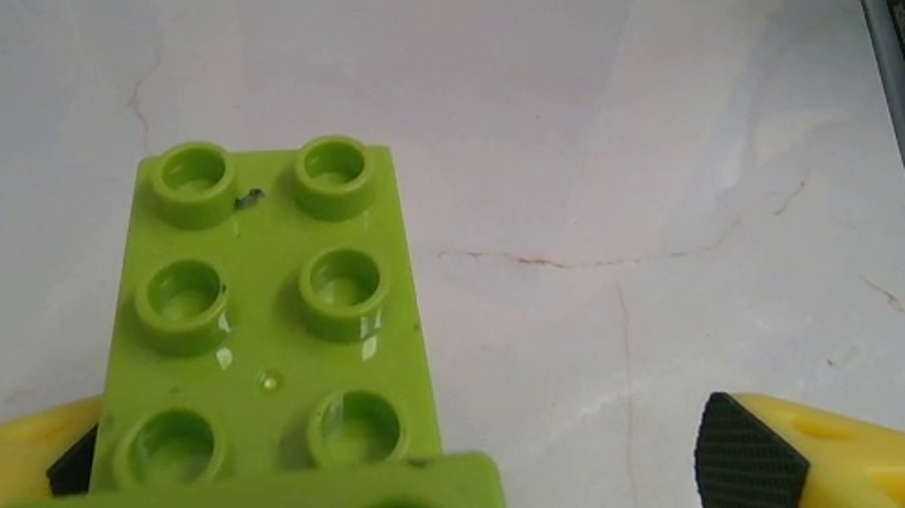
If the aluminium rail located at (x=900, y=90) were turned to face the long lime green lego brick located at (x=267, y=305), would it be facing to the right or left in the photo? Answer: left
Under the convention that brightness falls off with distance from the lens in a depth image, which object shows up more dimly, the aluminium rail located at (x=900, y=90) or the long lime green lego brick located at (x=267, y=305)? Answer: the aluminium rail
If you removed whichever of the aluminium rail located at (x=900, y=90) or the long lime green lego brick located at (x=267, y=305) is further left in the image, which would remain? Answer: the aluminium rail
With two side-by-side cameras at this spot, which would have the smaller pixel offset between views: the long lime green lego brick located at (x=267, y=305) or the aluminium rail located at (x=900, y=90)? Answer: the aluminium rail
